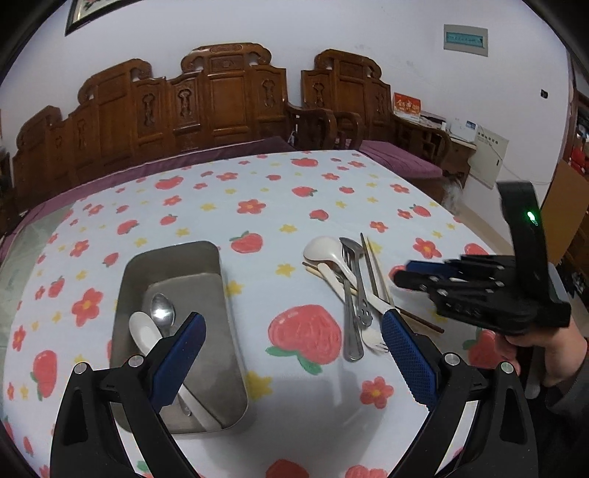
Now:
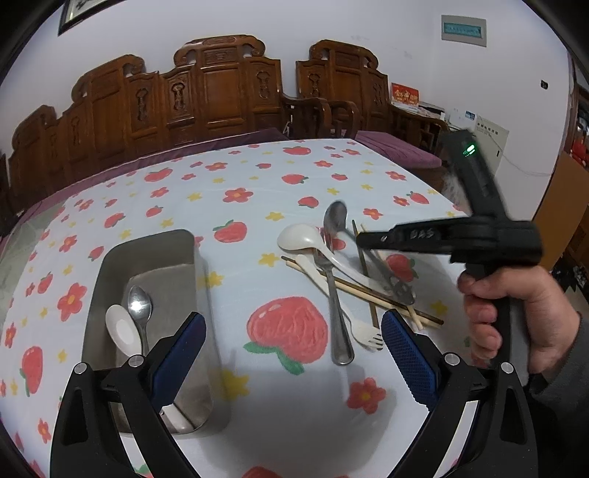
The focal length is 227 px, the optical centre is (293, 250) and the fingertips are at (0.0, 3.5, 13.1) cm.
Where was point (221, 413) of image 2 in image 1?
[250, 411]
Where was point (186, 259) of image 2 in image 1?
[207, 268]
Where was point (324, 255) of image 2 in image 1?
[338, 265]
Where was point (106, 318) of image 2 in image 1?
[130, 325]
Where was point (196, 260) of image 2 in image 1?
[221, 271]
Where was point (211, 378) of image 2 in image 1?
[237, 380]
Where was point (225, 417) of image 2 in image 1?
[251, 416]
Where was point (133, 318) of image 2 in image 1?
[157, 325]
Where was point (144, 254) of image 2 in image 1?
[167, 263]
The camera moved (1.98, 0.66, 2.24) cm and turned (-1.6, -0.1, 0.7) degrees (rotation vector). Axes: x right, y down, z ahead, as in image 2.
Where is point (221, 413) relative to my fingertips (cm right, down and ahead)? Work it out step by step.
Match in image 1: (250, 411)
Lens distortion: too large to triangulate
Depth by eye ≈ 12.6 cm
Right of the camera ≈ -5.3 cm
Down from the camera ≈ 11.8 cm
From the fingertips = (right, down, depth) - fingertips = (-5.3, 11.8, 12.6) - (0.0, 3.5, 13.1) = (-5.3, 8.3, -0.5) cm
Between the fingers? no
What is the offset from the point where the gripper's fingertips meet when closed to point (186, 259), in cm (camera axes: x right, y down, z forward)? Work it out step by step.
Match in image 1: (207, 268)
Lens distortion: too large to triangulate
Depth by eye ≈ 25.7 cm
Right of the camera ≈ -13.2 cm
Down from the camera ≈ 1.1 cm
From the fingertips = (right, down, depth) - fingertips = (-13.2, 1.1, 25.7) - (0.0, 3.5, 13.1) = (-13.2, -2.4, 12.6) cm
Between the fingers? no
